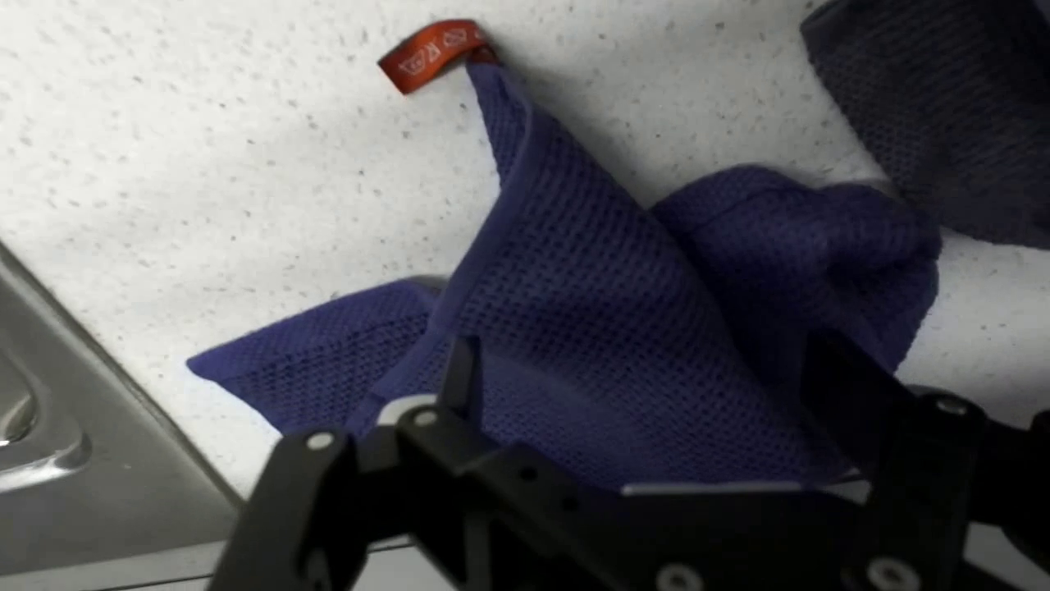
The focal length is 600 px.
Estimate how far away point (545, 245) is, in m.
0.164
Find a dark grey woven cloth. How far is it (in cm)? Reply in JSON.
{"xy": [943, 116], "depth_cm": 18.7}
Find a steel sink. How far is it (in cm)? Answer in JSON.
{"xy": [130, 484], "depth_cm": 30.7}
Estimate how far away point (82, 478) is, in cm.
30.4
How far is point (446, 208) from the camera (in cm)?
21.1
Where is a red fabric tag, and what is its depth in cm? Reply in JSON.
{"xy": [435, 55], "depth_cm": 17.3}
